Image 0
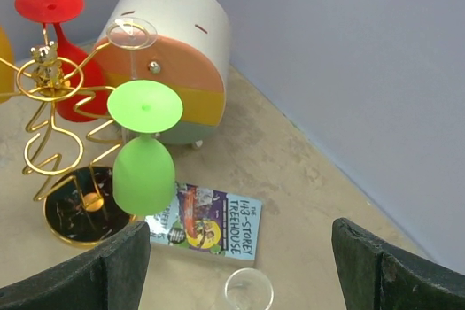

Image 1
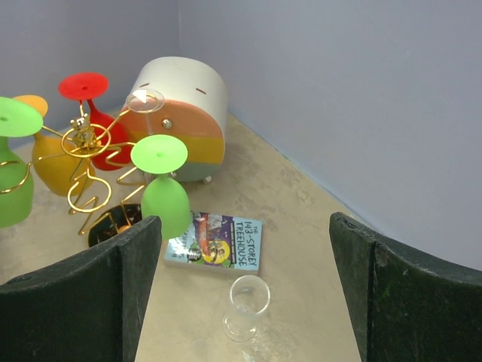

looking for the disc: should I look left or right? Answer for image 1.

left

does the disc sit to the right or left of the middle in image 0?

left

